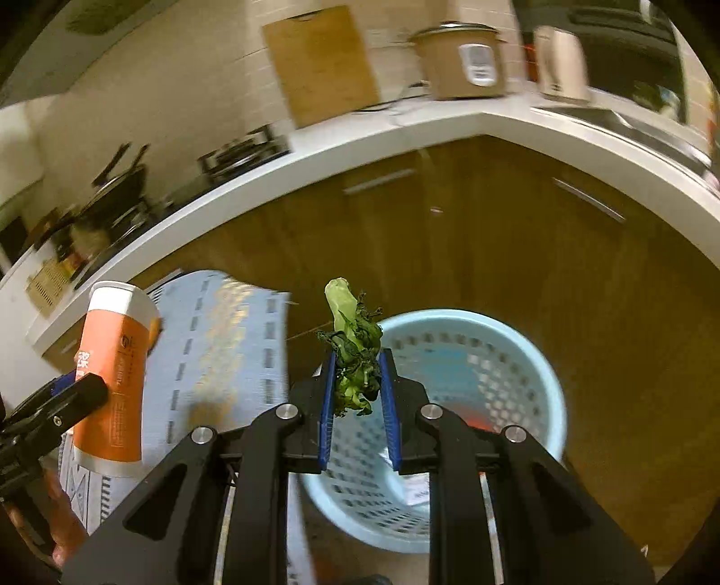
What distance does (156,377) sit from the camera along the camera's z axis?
28.9 cm

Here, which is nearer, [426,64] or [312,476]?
[312,476]

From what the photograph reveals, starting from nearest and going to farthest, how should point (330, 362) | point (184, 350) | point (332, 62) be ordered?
point (330, 362), point (184, 350), point (332, 62)

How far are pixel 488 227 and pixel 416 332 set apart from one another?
0.436 metres

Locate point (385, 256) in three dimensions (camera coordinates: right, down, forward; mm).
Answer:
(59, -80, 612)

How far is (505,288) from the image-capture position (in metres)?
0.671

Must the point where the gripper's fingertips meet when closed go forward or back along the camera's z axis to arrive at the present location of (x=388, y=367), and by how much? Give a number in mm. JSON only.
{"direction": "back", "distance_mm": 21}

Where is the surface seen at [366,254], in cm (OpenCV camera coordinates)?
(1.5, -8.2, 59.4)

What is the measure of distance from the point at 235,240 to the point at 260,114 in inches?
24.64

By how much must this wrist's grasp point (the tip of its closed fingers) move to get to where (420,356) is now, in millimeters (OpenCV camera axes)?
(84, 51, 241)

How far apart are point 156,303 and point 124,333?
16.06 inches

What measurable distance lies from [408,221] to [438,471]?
1.821 feet

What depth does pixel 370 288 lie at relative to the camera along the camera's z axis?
0.653m

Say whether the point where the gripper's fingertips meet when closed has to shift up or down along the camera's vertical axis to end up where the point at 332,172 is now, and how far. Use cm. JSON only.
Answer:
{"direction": "up", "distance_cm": 24.7}

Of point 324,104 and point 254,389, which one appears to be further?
point 324,104

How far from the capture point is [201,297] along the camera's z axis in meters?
0.380

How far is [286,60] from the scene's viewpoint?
2.220 feet

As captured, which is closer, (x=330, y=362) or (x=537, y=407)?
(x=330, y=362)

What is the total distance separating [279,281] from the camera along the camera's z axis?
1.889 feet

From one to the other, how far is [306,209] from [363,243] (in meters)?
0.144

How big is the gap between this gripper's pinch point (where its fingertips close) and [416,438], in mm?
61

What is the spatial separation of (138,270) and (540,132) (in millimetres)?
781

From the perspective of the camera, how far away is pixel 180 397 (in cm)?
25.4

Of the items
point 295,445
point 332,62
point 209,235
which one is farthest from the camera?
point 332,62

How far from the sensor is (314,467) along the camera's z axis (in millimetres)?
63

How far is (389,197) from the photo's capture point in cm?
52.4

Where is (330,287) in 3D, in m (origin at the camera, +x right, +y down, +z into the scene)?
(-0.017, -0.003, 0.160)
